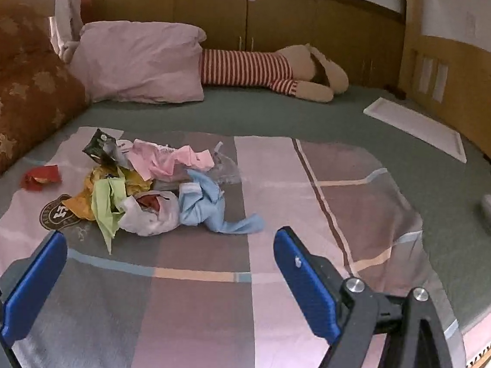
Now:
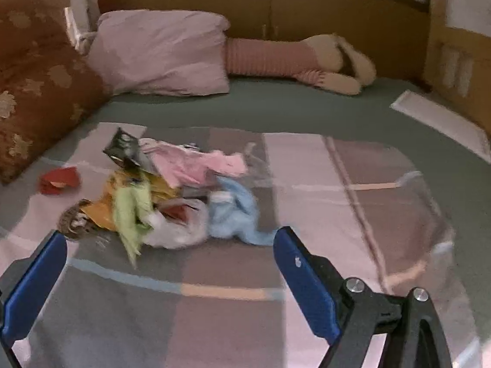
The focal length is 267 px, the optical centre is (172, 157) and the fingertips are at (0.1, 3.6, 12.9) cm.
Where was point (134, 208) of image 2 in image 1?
[110, 197]
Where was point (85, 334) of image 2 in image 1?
[64, 315]
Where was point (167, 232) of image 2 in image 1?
[140, 219]
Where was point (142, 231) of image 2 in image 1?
[117, 217]
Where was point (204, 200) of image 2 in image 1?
[175, 192]
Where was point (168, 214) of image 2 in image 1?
[142, 202]
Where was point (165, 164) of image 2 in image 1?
[140, 160]
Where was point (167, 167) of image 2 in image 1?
[141, 163]
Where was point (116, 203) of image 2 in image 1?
[93, 195]
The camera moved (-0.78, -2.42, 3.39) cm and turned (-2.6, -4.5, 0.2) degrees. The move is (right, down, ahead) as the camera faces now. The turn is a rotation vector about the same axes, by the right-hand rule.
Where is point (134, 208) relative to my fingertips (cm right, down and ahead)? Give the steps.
Match in image 1: (110, 197)
Lens distortion: small
Corrected for the turn = (110, 197) rotated by (2.6, 4.5, -0.2) degrees = (132, 184)
Parallax in y = 184 - 208 = -24 px
Pixels from centre = 184 - 157 = 27 px
Depth = (focal length * move down - pixels from centre * move ahead) / parallax = (267 * (-2.42) - 27 * 3.39) / (-24) = (-646.14 - 91.53) / (-24) = -737.67 / (-24) = 30.7 cm
Right of the camera ≈ -4.5 cm
Down from the camera ≈ 6.0 cm
Offset = (right, down, depth) - fingertips = (-4.5, 6.0, 30.7) - (0.1, 3.6, 12.9) = (-4.6, 2.4, 17.8) cm
Between the fingers? no
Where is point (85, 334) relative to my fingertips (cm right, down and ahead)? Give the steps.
Match in image 1: (64, 315)
Lens distortion: too large to triangulate
Depth by eye ≈ 23.0 cm
Right of the camera ≈ -9.4 cm
Down from the camera ≈ 19.0 cm
Offset = (right, down, depth) - fingertips = (-9.4, 19.0, 23.0) - (0.1, 3.6, 12.9) = (-9.5, 15.4, 10.1) cm
Between the fingers? no
